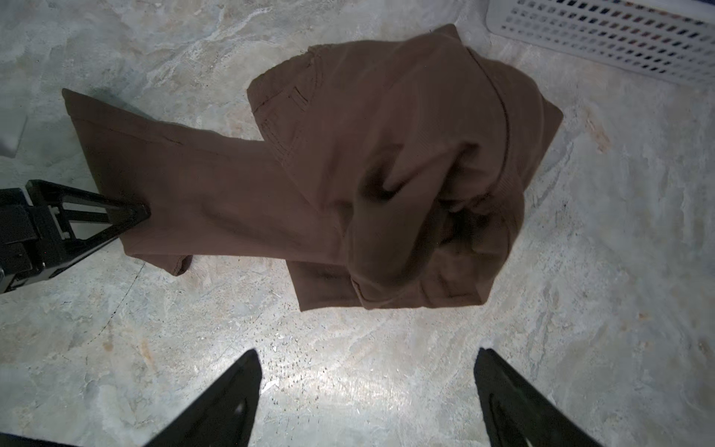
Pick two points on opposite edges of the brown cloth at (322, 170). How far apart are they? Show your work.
True size ≈ 25.0 cm
Endpoints: (304, 53), (344, 306)
Apparent size = √((344 − 304)² + (306 − 53)²) = 256 px
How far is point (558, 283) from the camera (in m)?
0.280
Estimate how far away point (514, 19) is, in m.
0.283
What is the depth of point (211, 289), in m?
0.283
